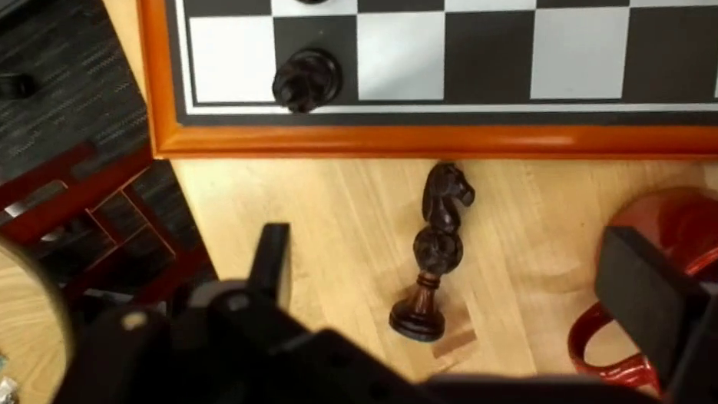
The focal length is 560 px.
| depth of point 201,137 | 28 centimeters |
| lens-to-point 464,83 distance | 26 centimeters |
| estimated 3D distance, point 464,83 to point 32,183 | 110 centimeters |
